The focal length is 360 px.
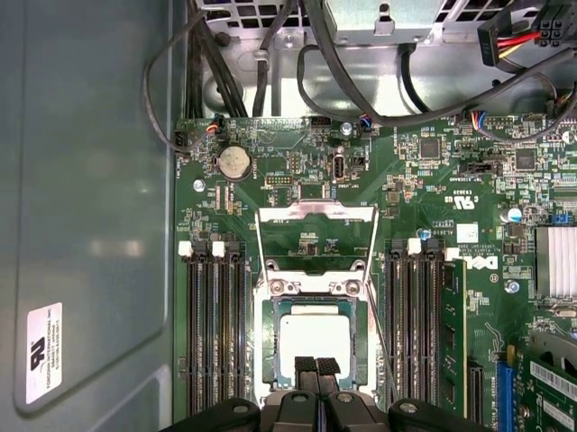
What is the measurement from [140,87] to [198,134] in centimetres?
4.9

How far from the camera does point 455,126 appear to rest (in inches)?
8.74

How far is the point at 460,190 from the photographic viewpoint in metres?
0.220

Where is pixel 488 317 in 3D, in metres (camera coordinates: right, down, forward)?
(0.123, 0.059, 0.217)

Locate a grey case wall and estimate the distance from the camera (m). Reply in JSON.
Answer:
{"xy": [90, 180], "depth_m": 0.148}

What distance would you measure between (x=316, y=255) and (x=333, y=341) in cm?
5.3

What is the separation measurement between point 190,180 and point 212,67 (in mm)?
80

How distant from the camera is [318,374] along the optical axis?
134 mm

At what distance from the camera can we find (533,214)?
0.217 metres

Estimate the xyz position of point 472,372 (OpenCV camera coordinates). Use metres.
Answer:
(0.108, 0.089, 0.207)

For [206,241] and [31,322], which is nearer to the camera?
[31,322]

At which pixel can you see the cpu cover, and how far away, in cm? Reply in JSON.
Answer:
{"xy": [315, 210], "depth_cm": 22.2}

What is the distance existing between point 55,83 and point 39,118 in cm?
1.7

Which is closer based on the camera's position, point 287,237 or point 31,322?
point 31,322

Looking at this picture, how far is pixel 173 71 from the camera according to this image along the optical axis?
23.0 centimetres

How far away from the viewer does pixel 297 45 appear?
243mm

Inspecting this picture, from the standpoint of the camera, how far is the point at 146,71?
0.194 meters

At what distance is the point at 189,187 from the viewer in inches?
9.13

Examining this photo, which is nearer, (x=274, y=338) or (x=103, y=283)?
(x=103, y=283)
